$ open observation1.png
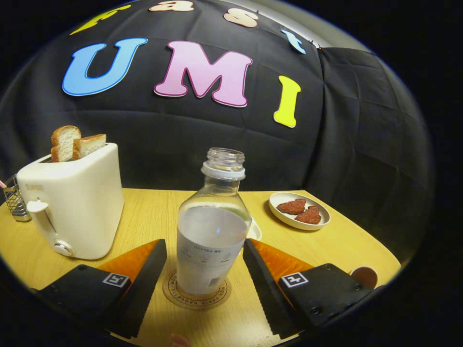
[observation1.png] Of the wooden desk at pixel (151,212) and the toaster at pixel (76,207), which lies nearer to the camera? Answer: toaster
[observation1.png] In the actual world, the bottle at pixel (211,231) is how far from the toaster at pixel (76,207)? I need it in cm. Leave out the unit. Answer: 14.8
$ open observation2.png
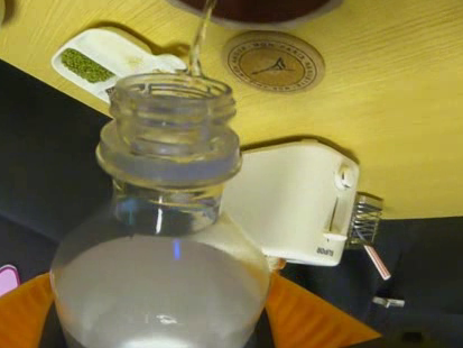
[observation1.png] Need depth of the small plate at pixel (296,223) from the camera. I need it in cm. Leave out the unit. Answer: 34.0
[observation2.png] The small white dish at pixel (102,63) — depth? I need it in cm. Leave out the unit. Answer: 37.8
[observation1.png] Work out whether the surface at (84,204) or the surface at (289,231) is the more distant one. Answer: surface at (289,231)
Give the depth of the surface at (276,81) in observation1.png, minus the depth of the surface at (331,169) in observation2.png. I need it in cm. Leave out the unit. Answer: 17.4
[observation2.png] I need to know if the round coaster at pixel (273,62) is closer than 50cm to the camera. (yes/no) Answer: yes
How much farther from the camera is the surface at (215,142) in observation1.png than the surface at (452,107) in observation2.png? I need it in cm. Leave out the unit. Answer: 22.3
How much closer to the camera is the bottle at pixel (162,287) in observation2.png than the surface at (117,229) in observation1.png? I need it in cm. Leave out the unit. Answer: 12.2
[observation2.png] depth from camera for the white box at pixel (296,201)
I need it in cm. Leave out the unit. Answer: 40.4
